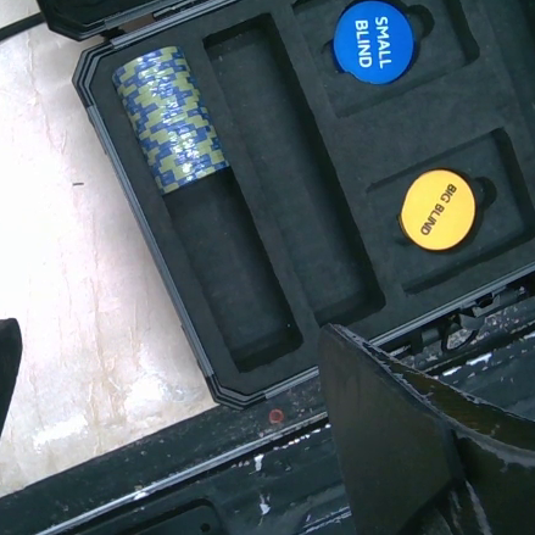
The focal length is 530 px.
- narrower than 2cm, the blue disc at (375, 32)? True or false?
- False
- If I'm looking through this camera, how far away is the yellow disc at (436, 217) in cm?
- 31.6cm
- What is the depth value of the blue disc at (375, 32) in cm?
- 30.3cm
